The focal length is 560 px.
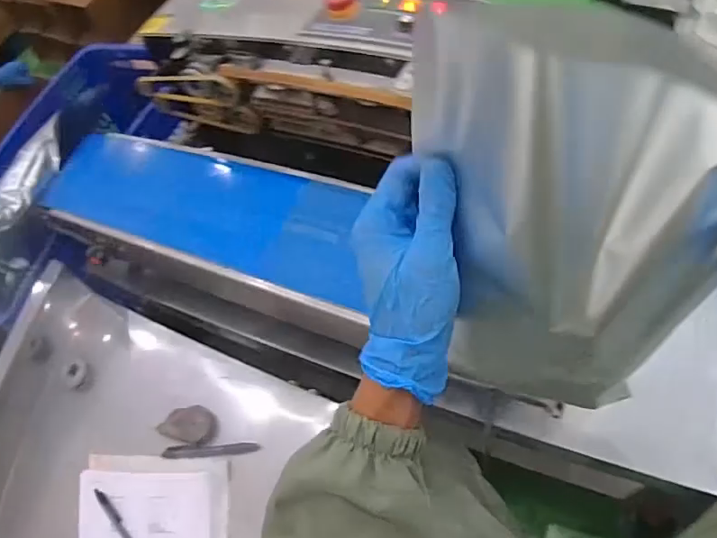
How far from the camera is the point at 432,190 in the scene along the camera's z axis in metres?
0.30

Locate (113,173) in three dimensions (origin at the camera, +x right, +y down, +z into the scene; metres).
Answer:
(-0.359, -0.145, 0.741)

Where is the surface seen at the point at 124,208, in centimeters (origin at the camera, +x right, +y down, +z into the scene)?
(-32.2, -9.0, 70.5)

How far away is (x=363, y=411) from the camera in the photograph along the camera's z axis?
0.32 metres

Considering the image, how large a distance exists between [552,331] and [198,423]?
1.603 feet

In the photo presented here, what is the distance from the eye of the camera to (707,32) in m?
0.86

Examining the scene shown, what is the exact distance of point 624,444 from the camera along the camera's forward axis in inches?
20.79

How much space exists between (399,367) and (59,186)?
71.0 cm

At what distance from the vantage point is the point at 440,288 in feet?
0.98

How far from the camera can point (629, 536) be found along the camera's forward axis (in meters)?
0.85

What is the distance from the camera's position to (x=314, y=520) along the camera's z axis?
321 millimetres

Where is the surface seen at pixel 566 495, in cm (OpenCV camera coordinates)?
(39.2, 43.6, 94.8)

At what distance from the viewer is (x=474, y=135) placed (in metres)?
0.25

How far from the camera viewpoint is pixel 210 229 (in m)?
0.65
